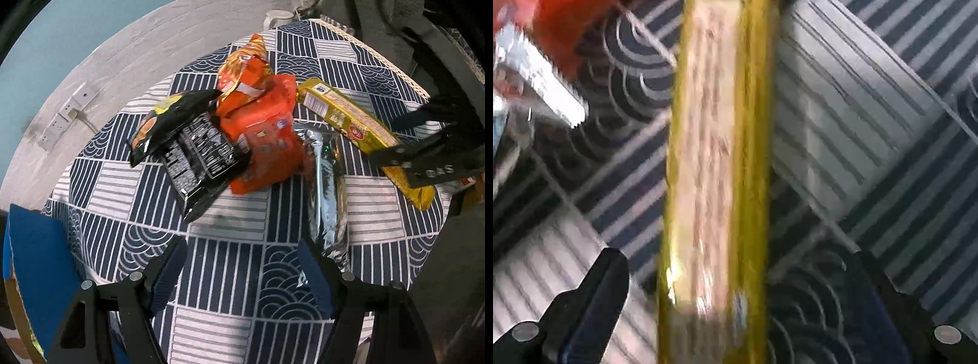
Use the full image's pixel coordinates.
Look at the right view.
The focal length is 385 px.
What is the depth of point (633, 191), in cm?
14.9
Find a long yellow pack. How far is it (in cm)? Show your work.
Location: (718, 156)
Edges: (663, 218), (768, 221)
Span in the image = √((768 − 663)² + (221 − 218)²) = 105 px
Real span ≈ 3.2 cm
Depth = focal length × real span / span in the image = 385 × 3.2 / 105 = 11.7 cm
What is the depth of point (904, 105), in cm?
15.1
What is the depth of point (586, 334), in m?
0.079
